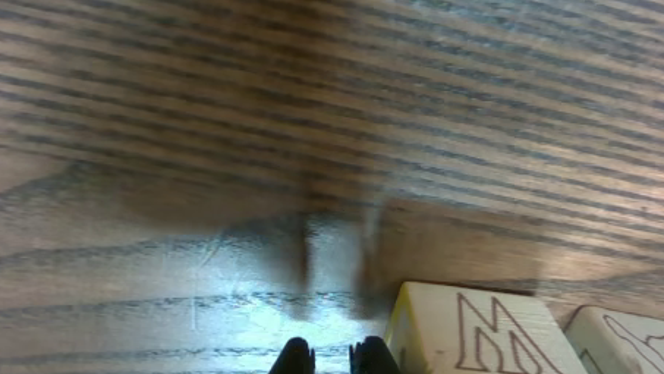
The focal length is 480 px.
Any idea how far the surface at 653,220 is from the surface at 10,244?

It comes to 0.129 metres.

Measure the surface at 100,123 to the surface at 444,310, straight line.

Roughly 0.072 metres in a straight line.

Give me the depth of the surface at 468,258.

Around 0.098 metres.

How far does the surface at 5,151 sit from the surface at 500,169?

Somewhere around 0.091 metres.

